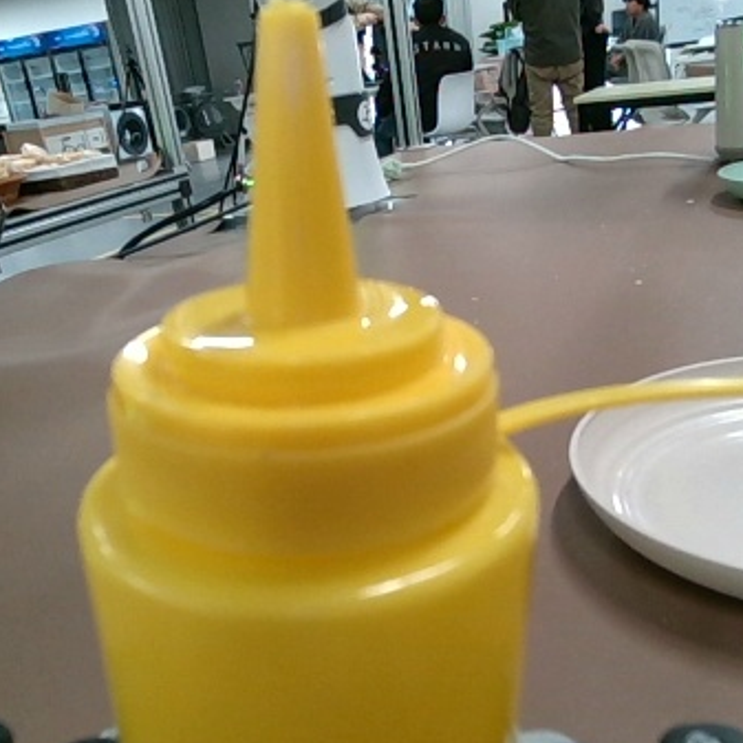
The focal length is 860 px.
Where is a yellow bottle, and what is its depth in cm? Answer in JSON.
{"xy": [309, 517], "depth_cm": 7.8}
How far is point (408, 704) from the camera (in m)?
0.084
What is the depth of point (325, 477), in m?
0.078
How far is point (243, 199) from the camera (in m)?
1.136
